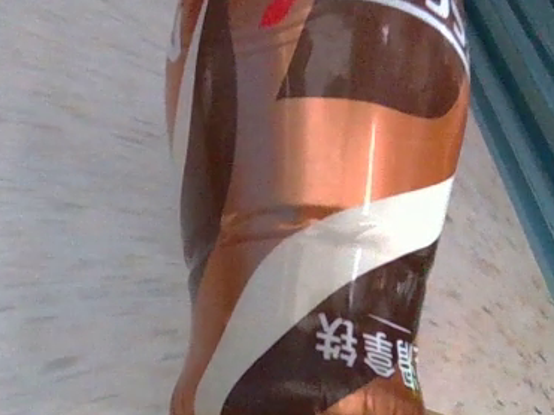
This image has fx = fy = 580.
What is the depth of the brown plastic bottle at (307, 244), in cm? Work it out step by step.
Actual size: about 3.9 cm
Edge pixels: (184, 244), (437, 245)
Apparent size = sqrt((437 - 184)^2 + (245 - 244)^2) = 253 px
Distance = focal length * actual size / apparent size = 580 * 3.9 / 253 = 8.9 cm
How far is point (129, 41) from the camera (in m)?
0.220
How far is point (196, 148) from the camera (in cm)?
9.0
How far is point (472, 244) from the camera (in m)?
0.195
